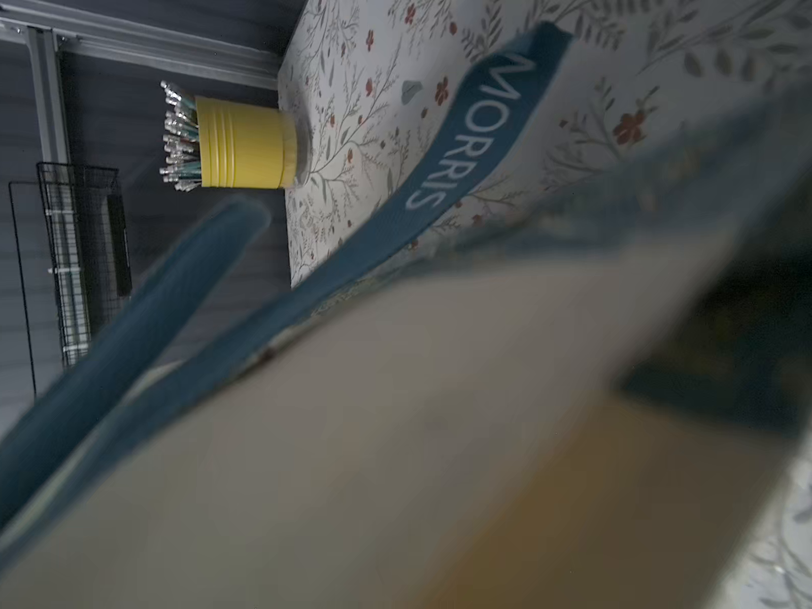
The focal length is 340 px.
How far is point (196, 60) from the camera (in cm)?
63.1
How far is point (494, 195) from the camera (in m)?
0.218
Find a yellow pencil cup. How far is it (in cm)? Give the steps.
Location: (247, 136)
Opposite edges: (199, 141), (297, 144)
Apparent size = √((297 − 199)² + (144 − 141)²) = 98 px
Real size ≈ 13.0 cm
Distance = focal length × real size ÷ apparent size = 340 × 13.0 ÷ 98 = 45.1 cm
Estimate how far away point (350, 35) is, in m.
0.377
